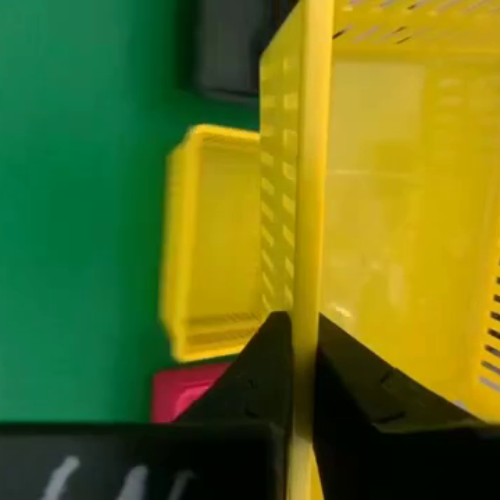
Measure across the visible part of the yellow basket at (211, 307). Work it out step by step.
Real size ≈ 15.0 cm
Opposite edges: (211, 125), (211, 357)
Apparent size = 357 − 125 = 232 px
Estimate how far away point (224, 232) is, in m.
0.35
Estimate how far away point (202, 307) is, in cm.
35.3
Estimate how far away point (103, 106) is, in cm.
29.3
